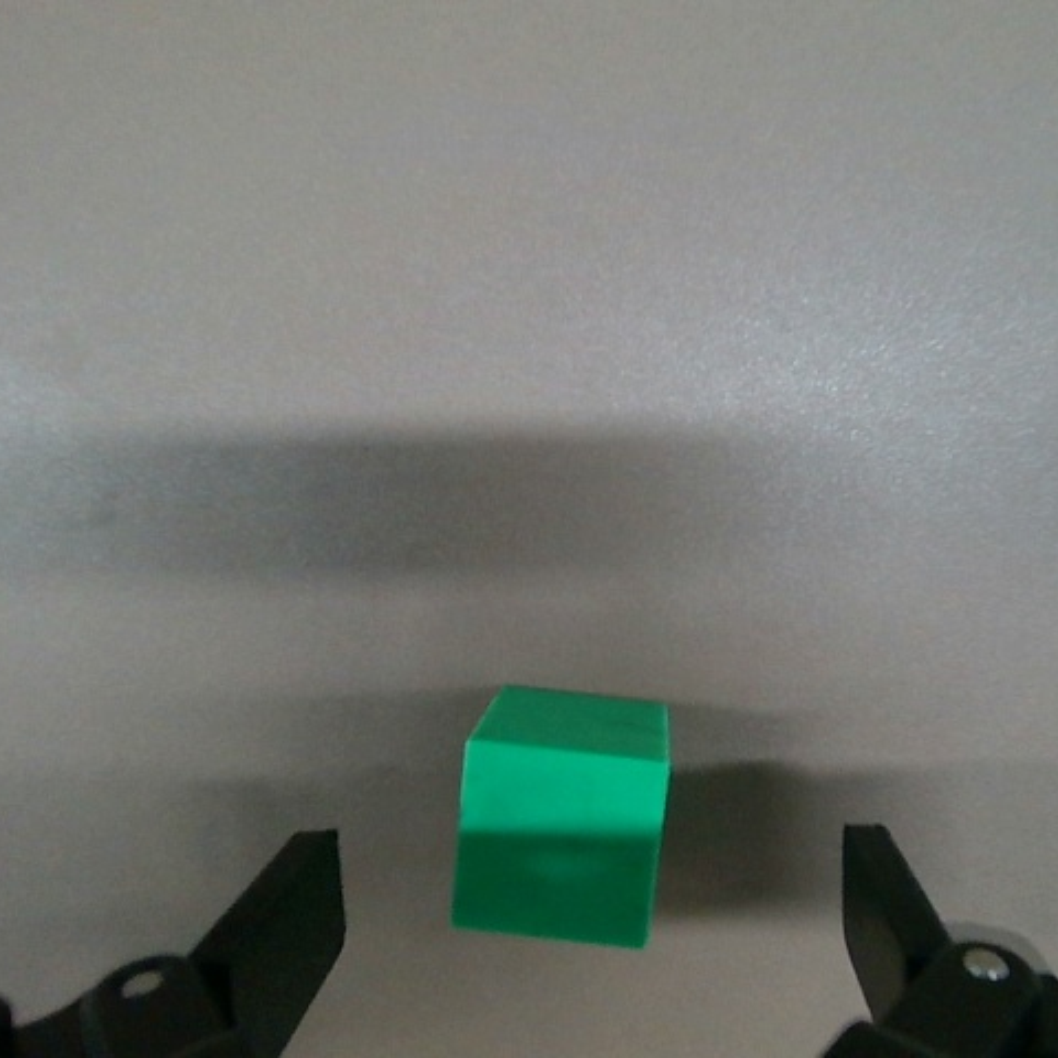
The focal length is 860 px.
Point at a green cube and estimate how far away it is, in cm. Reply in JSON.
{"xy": [563, 770], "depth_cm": 14.7}
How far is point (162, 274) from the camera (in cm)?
16.8
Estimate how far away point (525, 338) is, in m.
0.17
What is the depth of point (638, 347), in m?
0.17
